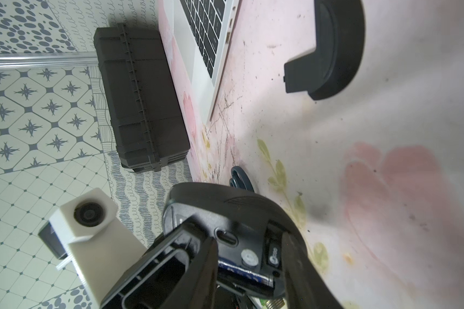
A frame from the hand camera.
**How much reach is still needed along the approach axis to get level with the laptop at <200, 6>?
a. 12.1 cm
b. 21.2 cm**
b

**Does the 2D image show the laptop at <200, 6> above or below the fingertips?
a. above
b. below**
a

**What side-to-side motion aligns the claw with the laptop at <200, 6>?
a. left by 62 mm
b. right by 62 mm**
a

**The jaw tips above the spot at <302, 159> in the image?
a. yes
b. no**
b

